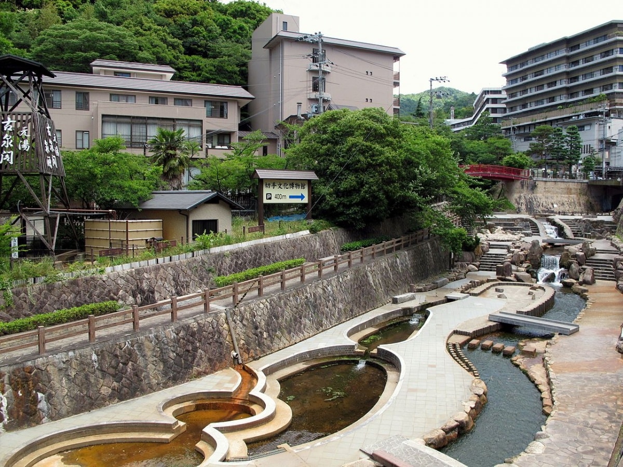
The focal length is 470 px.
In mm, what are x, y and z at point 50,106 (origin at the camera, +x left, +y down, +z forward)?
(20221, -9839, 36562)

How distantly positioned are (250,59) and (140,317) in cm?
4572

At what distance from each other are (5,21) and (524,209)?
49.2 metres

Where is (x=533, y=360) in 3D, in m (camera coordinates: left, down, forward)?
(-8.08, 4.61, 17.12)

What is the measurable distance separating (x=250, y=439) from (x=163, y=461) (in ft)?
6.58

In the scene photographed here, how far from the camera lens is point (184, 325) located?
1491 cm

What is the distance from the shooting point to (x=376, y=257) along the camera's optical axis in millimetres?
27031

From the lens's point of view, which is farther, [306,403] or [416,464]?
[306,403]

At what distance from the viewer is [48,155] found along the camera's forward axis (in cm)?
1903

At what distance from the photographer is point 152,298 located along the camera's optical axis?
60.0 feet

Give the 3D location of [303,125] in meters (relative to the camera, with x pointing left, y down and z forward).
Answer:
(0.50, -7.19, 31.31)

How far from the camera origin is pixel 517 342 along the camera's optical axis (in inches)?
774

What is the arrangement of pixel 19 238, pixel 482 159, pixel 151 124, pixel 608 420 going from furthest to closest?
pixel 482 159, pixel 151 124, pixel 19 238, pixel 608 420

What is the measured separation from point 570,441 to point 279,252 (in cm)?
1573

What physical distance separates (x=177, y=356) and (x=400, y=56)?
161ft

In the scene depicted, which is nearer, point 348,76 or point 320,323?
point 320,323

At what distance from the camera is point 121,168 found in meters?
24.0

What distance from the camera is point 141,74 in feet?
144

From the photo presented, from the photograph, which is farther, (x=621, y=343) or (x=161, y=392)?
(x=621, y=343)

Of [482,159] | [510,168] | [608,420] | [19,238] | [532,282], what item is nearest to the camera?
[608,420]

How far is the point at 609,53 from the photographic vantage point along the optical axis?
71.7 m

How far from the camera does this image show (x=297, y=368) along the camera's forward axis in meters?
16.2

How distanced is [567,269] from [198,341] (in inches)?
1132
